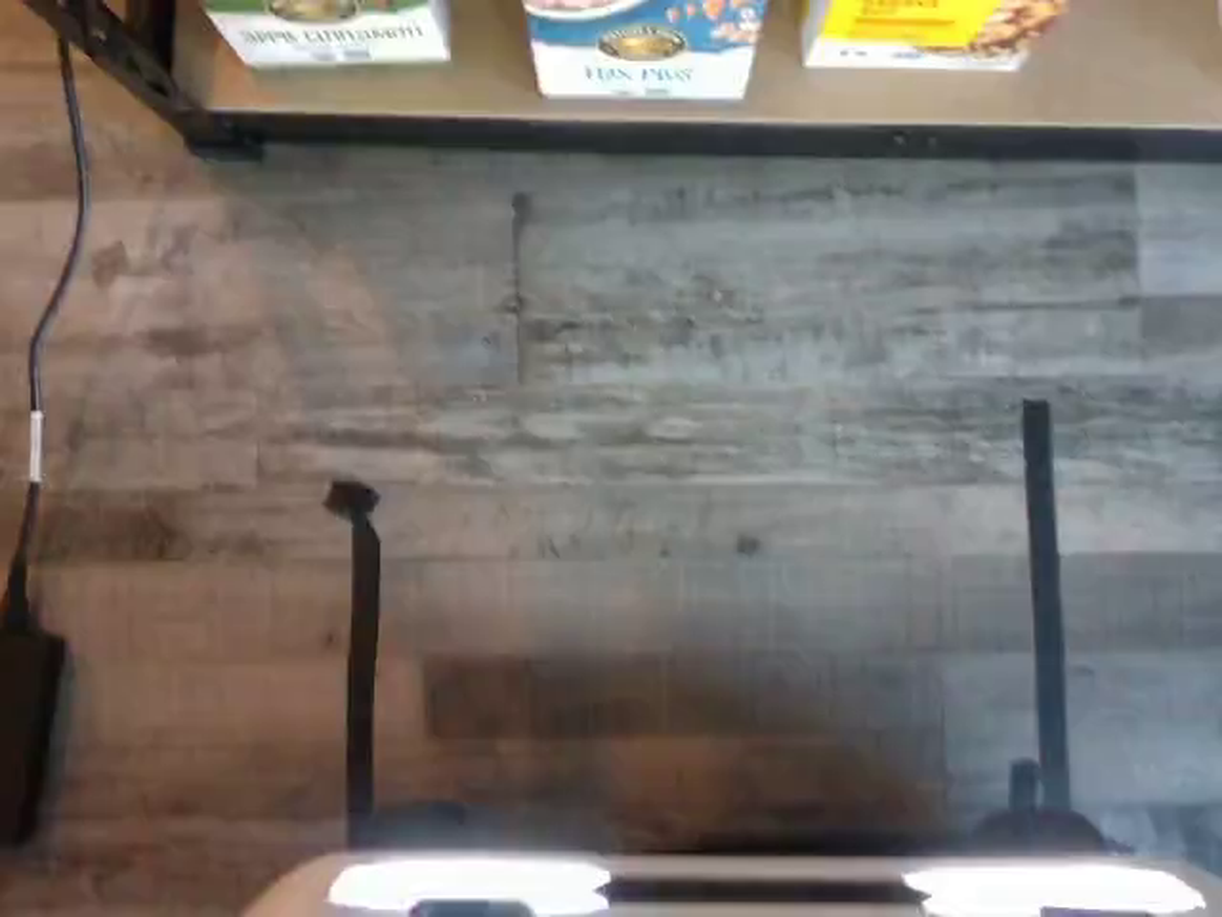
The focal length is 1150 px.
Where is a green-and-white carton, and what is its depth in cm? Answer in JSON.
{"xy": [273, 33], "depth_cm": 65.9}
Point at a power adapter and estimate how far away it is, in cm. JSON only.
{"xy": [31, 654], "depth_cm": 77.2}
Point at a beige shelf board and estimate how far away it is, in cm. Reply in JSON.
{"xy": [1121, 62], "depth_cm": 71.1}
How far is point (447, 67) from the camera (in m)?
0.71
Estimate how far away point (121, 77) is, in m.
0.65
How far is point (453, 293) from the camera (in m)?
0.79
